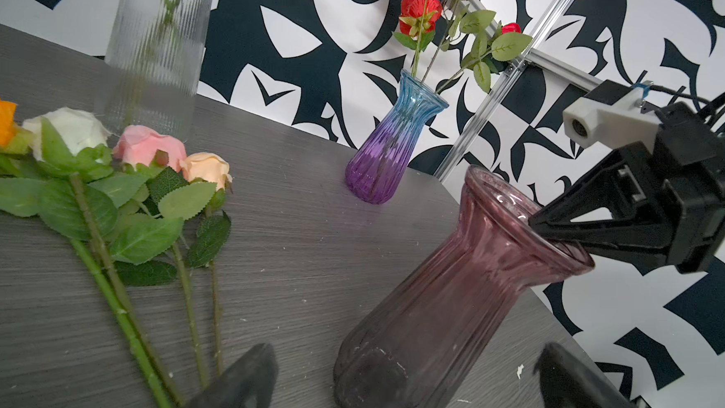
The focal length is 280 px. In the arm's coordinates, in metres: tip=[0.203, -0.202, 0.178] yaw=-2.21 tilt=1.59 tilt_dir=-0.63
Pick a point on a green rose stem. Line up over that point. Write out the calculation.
Green rose stem: at (136, 348)
Going straight down, the gripper lands: below the picture
Gap right in the picture ≈ -0.108 m
Gap up in the picture ≈ 0.069 m
Picture right, in the arm's axes = (cos(yaw), sin(yaw)) = (cos(-2.21), sin(-2.21)) = (-0.597, -0.803)
Picture up, in the arm's axes = (-sin(yaw), cos(yaw)) = (0.803, -0.597)
Move = gap right × picture right + gap up × picture up = -0.108 × (-0.597, -0.803) + 0.069 × (0.803, -0.597) = (0.120, 0.046) m
Goal = tip + move = (0.203, -0.202) + (0.120, 0.046) = (0.323, -0.156) m
Length of the move = √(0.120² + 0.046²) = 0.129 m
Lined up to begin with (within 0.02 m)? 0.129 ≥ 0.02, so no
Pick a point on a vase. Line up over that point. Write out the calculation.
Vase: at (471, 274)
Going straight down, the gripper lands: below the picture
Gap right in the picture ≈ 0.062 m
Gap up in the picture ≈ 0.090 m
Picture right, in the arm's axes = (cos(yaw), sin(yaw)) = (cos(-2.21), sin(-2.21)) = (-0.597, -0.803)
Picture up, in the arm's axes = (-sin(yaw), cos(yaw)) = (0.803, -0.597)
Move = gap right × picture right + gap up × picture up = 0.062 × (-0.597, -0.803) + 0.090 × (0.803, -0.597) = (0.035, -0.104) m
Goal = tip + move = (0.203, -0.202) + (0.035, -0.104) = (0.238, -0.306) m
Length of the move = √(0.035² + (-0.104)²) = 0.110 m
Lined up to begin with (within 0.02 m)? 0.110 ≥ 0.02, so no
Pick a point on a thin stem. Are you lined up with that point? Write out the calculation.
Thin stem: at (175, 247)
Going straight down, the gripper lands: below the picture
Gap right in the picture ≈ -0.136 m
Gap up in the picture ≈ 0.141 m
Picture right, in the arm's axes = (cos(yaw), sin(yaw)) = (cos(-2.21), sin(-2.21)) = (-0.597, -0.803)
Picture up, in the arm's axes = (-sin(yaw), cos(yaw)) = (0.803, -0.597)
Move = gap right × picture right + gap up × picture up = -0.136 × (-0.597, -0.803) + 0.141 × (0.803, -0.597) = (0.194, 0.025) m
Goal = tip + move = (0.203, -0.202) + (0.194, 0.025) = (0.397, -0.177) m
Length of the move = √(0.194² + 0.025²) = 0.196 m
Lined up (within 0.02 m)? 0.196 ≥ 0.02, so no
